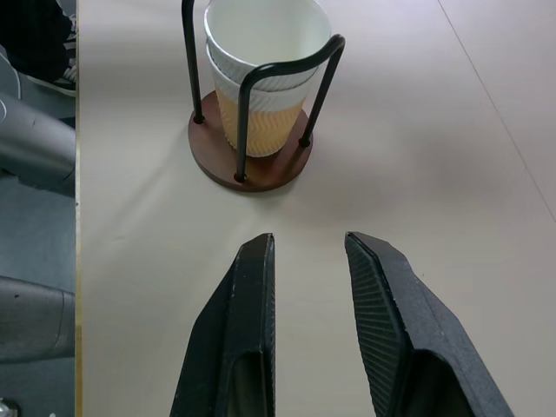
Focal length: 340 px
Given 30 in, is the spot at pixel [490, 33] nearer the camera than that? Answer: yes
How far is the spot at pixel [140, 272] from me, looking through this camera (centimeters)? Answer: I'd estimate 24.9 cm.
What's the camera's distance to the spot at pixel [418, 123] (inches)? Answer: About 13.0 in.
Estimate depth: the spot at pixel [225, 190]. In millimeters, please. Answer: Estimated at 280 mm.
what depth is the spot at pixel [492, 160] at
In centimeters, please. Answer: Depth: 32.6 cm.
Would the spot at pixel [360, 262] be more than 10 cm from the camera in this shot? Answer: no
